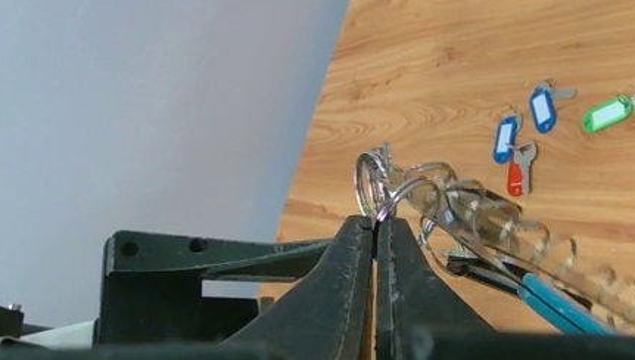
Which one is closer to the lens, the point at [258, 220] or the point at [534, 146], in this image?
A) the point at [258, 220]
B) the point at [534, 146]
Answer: B
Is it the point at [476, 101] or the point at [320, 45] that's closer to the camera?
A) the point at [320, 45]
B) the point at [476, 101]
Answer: B
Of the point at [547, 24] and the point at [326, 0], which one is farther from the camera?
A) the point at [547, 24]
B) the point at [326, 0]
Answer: B
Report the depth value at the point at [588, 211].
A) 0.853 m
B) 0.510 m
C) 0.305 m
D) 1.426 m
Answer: B
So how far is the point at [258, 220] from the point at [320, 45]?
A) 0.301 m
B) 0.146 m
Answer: A
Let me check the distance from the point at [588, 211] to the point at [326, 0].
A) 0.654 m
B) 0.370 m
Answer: A
